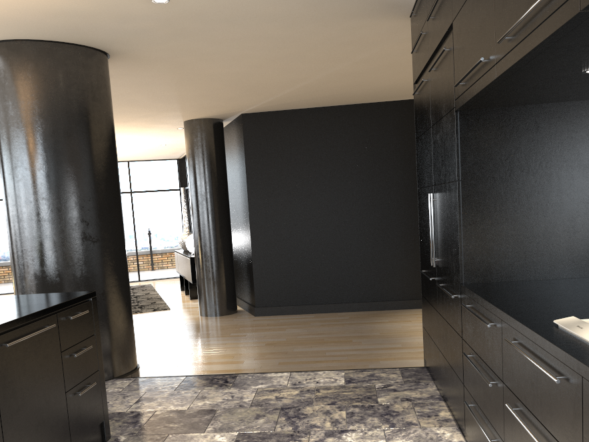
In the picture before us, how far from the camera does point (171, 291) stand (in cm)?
1132

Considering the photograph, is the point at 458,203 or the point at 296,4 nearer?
the point at 458,203

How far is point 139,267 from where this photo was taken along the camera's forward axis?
13.4 m

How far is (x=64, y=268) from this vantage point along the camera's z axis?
4263mm

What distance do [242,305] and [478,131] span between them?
634 cm

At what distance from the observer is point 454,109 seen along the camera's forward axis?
2859 millimetres

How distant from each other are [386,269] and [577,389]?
6.44 m

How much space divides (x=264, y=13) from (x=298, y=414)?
2.59 m

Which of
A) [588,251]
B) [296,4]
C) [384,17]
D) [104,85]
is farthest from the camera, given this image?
[104,85]

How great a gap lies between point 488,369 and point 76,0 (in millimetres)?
3031

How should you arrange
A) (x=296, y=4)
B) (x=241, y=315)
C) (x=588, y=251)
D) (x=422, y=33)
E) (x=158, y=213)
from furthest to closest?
(x=158, y=213)
(x=241, y=315)
(x=296, y=4)
(x=422, y=33)
(x=588, y=251)

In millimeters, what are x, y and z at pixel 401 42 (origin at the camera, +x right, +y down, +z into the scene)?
(874, -1454, 5014)

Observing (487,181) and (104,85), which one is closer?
(487,181)

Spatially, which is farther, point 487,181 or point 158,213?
point 158,213

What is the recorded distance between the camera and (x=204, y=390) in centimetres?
402

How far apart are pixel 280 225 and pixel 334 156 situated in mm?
1158

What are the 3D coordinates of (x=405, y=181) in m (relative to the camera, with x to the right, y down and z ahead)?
(1.45, -0.51, 7.82)

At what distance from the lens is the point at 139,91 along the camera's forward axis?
20.1 feet

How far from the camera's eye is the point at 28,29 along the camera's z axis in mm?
3985

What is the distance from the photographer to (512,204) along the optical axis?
2.82 metres

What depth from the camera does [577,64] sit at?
6.49ft

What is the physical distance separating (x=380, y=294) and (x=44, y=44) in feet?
16.9

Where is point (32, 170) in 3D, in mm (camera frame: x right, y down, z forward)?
(-1870, -360, 4197)
